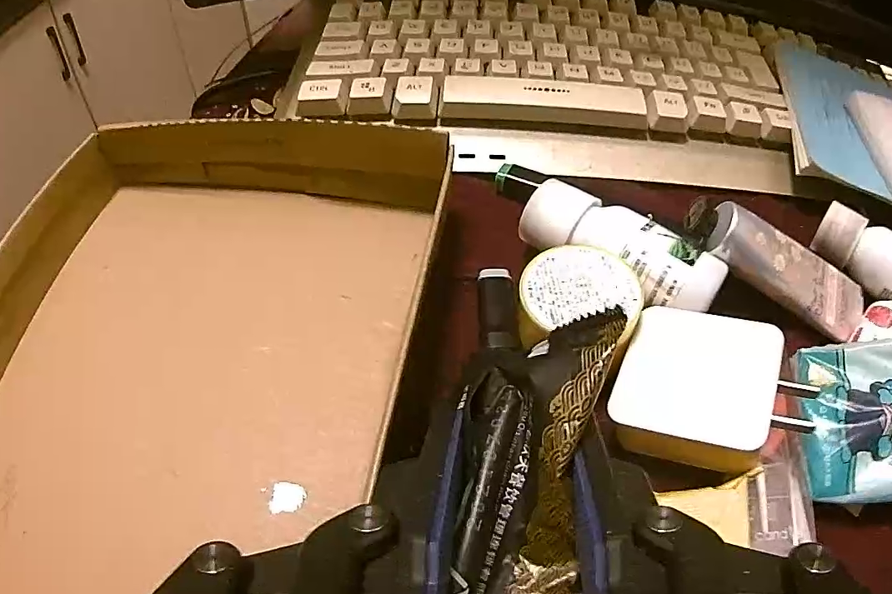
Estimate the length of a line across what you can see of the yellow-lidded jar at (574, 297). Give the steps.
Physical size ≈ 4.0 cm
Opposite edges: (518, 297), (643, 298)
Apparent size = √((643 − 518)² + (298 − 297)²) = 125 px
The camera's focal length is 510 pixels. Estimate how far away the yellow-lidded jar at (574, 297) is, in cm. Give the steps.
Depth = focal length × physical size ÷ apparent size = 510 × 4.0 ÷ 125 = 16.3 cm
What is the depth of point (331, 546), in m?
0.072
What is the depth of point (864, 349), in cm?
15.8
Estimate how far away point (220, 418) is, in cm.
15.6
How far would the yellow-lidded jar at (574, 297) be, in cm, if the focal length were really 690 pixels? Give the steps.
Depth = focal length × physical size ÷ apparent size = 690 × 4.0 ÷ 125 = 22.1 cm
